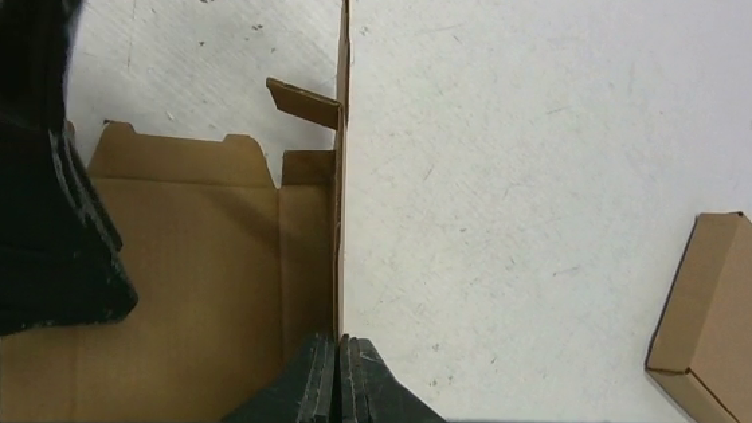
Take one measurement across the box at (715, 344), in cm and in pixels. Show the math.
Physical size ~ 13.8 cm
Edge pixels: (695, 417), (749, 222)
Apparent size = sqrt((749 - 695)**2 + (417 - 222)**2) = 202 px
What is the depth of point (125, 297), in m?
0.162
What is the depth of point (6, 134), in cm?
9.3
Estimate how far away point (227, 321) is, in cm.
22.2
